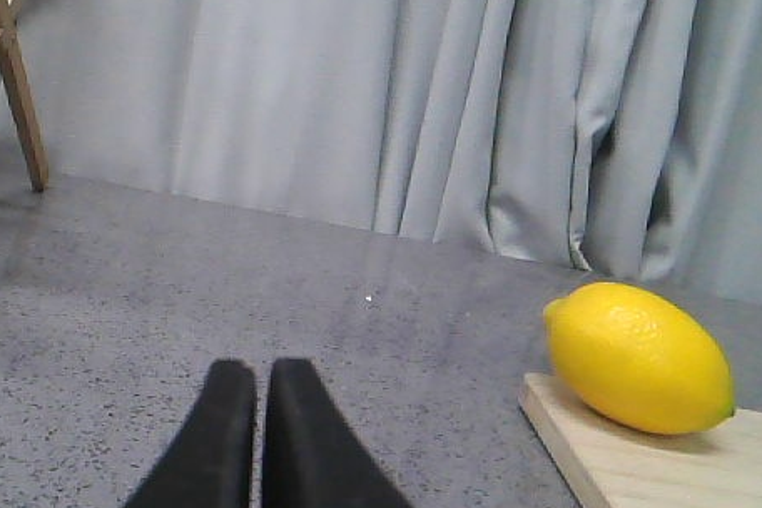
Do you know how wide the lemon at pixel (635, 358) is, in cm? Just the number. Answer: 6.2
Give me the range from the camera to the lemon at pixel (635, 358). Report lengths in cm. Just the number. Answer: 38.3
